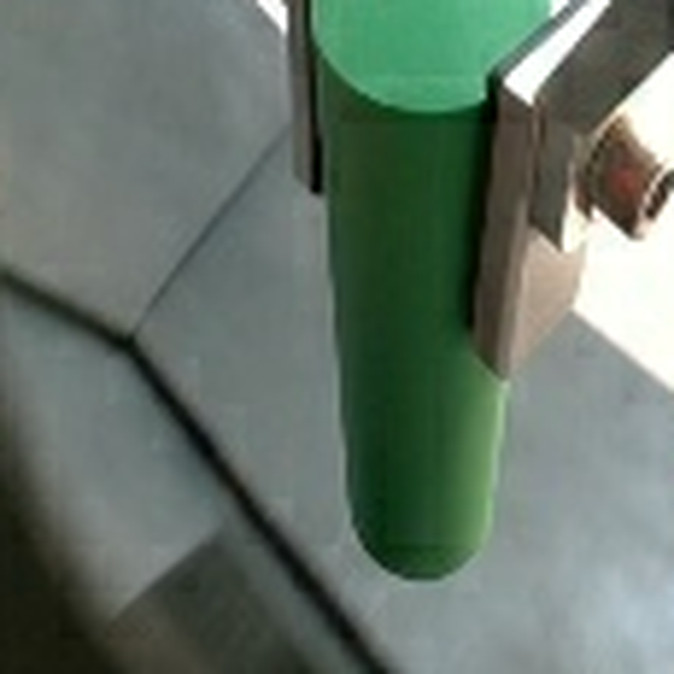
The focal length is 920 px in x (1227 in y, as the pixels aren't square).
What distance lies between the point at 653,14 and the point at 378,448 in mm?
79

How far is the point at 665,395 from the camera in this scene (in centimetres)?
44.1

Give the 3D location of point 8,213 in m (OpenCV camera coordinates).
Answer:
(-0.145, -0.040, 0.413)

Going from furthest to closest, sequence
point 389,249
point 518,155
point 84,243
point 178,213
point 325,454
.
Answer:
point 178,213 > point 84,243 > point 325,454 > point 389,249 > point 518,155

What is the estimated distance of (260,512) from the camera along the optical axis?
398 mm

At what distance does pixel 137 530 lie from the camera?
0.32 m

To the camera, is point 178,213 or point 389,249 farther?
point 178,213

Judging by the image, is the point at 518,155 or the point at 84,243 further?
the point at 84,243

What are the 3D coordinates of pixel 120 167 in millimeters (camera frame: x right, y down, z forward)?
(-109, -64, 473)

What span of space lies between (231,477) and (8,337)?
104mm

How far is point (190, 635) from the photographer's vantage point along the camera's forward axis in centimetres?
22.2

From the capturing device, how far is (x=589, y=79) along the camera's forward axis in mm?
106

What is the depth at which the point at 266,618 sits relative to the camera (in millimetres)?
223

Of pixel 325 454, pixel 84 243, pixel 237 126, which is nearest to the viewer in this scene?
pixel 325 454

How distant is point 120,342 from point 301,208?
0.13 m

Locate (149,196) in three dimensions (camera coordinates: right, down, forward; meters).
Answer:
(-0.098, -0.055, 0.489)

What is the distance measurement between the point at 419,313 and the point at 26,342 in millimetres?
283

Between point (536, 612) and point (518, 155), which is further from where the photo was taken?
point (536, 612)

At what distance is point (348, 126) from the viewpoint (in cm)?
12.2

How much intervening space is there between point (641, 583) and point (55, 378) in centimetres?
24.8

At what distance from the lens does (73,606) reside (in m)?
0.12

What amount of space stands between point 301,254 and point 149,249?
0.270 feet

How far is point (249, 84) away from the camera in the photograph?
22.55 inches
